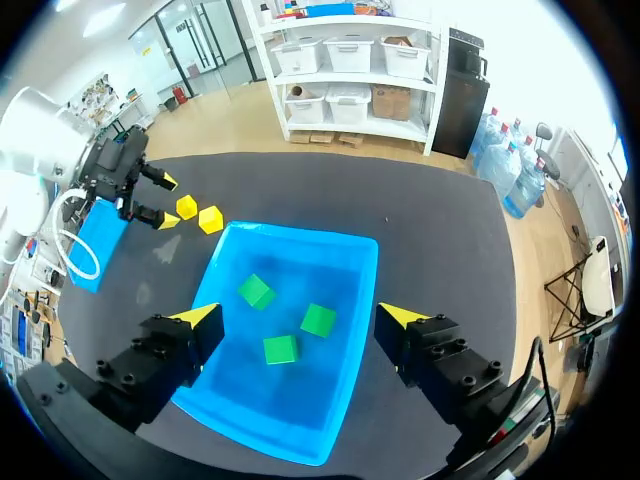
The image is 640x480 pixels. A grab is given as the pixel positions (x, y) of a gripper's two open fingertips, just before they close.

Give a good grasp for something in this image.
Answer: [[284, 375], [286, 324]]

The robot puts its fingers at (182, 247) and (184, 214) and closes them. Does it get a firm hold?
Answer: No

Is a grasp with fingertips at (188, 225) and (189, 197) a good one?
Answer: Yes

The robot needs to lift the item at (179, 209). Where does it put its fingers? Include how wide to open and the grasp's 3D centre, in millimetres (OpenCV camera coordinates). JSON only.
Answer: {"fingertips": [[178, 216], [201, 203]], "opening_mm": 57, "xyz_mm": [-226, -45, 360]}

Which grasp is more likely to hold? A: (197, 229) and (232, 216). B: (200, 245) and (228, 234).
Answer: A

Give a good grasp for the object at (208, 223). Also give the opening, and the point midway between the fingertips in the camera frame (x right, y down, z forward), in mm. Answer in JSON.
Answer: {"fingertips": [[202, 236], [224, 210]], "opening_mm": 57, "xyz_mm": [-159, -18, 331]}

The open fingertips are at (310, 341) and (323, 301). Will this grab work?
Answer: Yes

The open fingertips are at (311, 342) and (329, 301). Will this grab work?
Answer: Yes

